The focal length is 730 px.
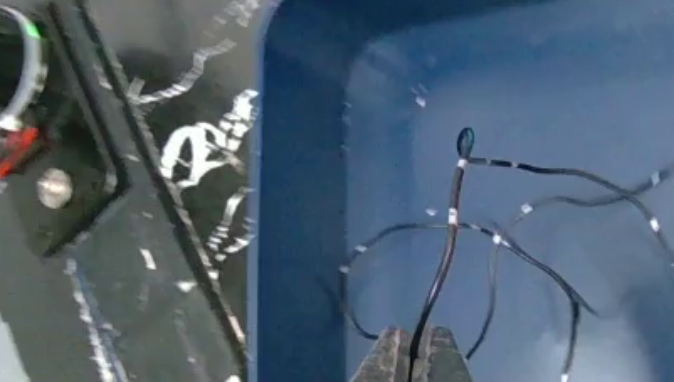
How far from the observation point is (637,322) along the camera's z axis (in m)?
0.231

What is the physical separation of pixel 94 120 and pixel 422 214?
19.3cm

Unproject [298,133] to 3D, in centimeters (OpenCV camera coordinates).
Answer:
(-1.3, -2.0, 27.6)

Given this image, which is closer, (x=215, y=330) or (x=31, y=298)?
(x=215, y=330)

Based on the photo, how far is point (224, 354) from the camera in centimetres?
32.8

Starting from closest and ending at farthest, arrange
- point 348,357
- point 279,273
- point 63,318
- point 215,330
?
1. point 279,273
2. point 348,357
3. point 215,330
4. point 63,318

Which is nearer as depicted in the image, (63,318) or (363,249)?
(363,249)

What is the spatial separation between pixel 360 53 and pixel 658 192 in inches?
5.09

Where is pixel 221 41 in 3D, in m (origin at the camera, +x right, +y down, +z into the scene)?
(-0.052, -0.070, 0.364)

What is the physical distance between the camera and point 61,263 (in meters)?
0.400

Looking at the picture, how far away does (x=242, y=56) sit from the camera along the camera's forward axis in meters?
0.355

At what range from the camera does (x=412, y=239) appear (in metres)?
0.283

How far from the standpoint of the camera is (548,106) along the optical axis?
0.263 metres

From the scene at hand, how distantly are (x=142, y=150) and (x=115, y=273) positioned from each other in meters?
0.062

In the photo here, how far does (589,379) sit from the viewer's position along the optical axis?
23.6 centimetres

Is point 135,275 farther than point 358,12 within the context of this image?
Yes

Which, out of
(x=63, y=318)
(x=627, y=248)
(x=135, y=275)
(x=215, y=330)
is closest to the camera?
(x=627, y=248)

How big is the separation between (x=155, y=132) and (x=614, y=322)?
0.793 ft

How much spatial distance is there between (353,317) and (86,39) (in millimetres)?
221

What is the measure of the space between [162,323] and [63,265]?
0.079 metres

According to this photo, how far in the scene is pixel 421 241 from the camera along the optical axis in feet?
0.922

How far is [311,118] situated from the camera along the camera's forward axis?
0.283m

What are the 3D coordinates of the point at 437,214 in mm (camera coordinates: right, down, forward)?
(40, 9, 280)
